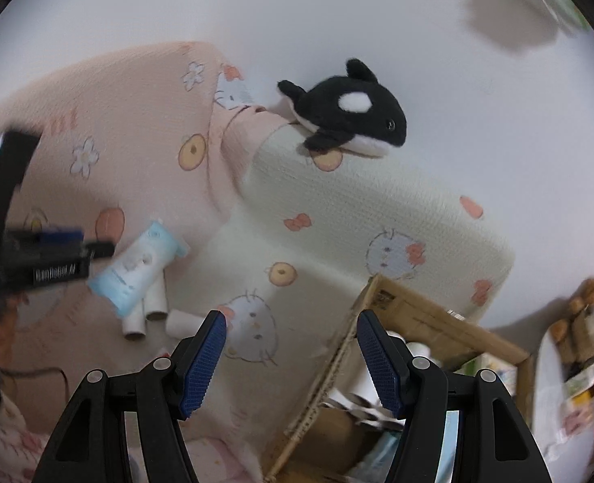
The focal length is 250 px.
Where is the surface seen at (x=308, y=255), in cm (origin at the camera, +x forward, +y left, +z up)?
(52.6, -2.5, -3.0)

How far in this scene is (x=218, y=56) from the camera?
0.407m

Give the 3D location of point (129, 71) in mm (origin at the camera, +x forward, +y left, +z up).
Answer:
(264, 267, 279)

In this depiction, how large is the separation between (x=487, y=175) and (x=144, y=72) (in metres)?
0.615

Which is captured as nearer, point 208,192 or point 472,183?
point 472,183

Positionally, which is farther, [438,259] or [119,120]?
[438,259]

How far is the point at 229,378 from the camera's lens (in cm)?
35.1

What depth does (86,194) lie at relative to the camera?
0.278m

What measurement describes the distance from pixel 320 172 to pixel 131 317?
401 mm

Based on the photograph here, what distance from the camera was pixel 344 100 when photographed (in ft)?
1.044

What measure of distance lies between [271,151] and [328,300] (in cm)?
30.3

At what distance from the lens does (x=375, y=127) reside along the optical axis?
32.2 cm

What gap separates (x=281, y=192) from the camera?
44.4 centimetres

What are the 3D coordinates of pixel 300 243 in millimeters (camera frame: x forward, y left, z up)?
(514, -7, -4)

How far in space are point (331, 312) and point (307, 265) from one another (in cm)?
11.5

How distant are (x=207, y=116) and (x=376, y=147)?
0.308 meters

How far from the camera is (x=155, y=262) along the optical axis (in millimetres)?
378

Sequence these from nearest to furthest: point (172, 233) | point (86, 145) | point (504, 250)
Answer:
1. point (86, 145)
2. point (504, 250)
3. point (172, 233)

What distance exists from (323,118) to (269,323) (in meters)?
0.357

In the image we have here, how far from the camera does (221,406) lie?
0.316 m

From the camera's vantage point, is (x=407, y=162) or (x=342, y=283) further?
(x=342, y=283)

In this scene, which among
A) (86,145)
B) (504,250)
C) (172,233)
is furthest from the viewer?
(172,233)

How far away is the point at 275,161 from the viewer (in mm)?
408
